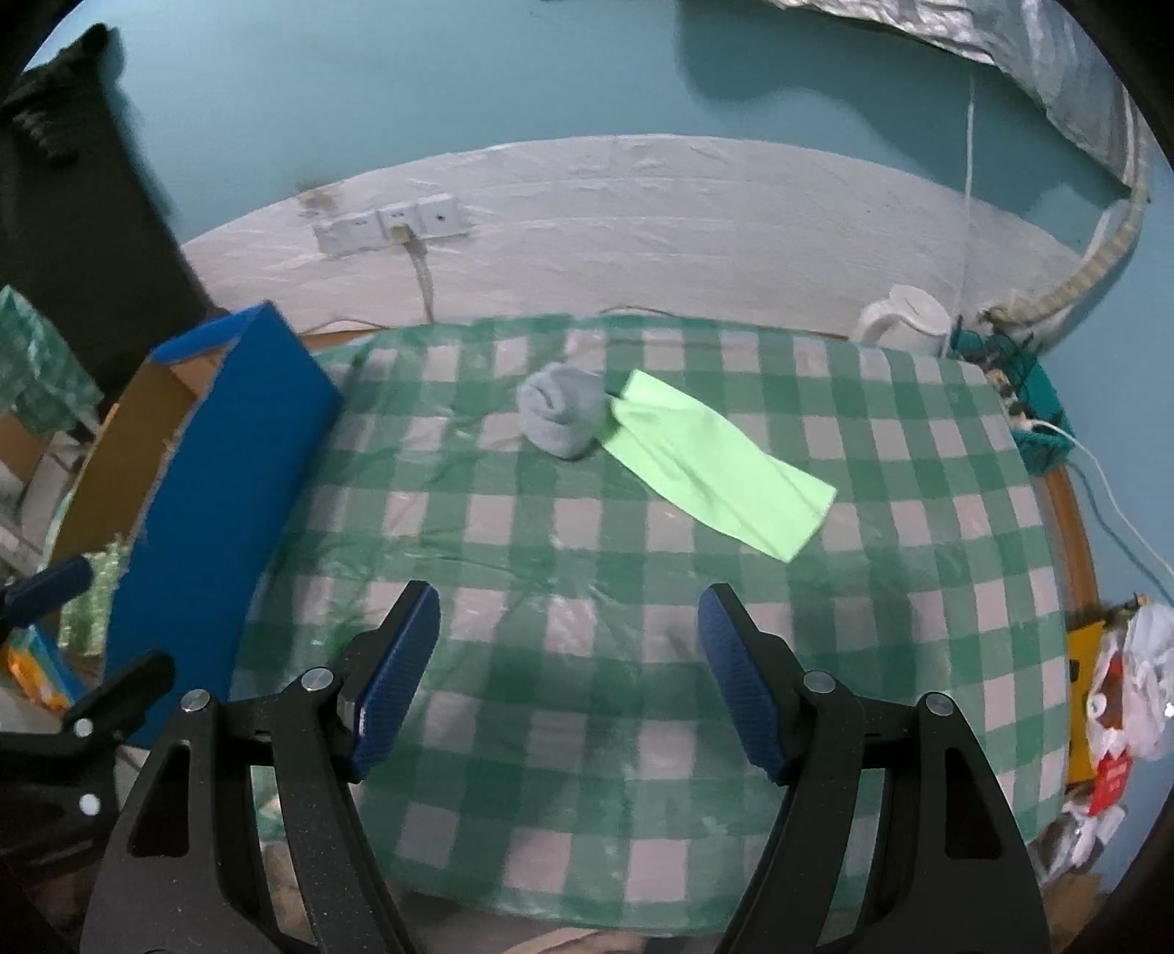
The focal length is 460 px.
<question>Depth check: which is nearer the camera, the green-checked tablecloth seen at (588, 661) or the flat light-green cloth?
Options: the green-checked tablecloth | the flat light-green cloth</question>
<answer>the green-checked tablecloth</answer>
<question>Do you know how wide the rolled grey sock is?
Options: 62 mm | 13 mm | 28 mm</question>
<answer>62 mm</answer>
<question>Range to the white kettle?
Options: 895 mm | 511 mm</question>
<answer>511 mm</answer>
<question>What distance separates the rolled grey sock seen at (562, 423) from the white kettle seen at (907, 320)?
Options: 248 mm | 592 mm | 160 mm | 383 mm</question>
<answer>592 mm</answer>
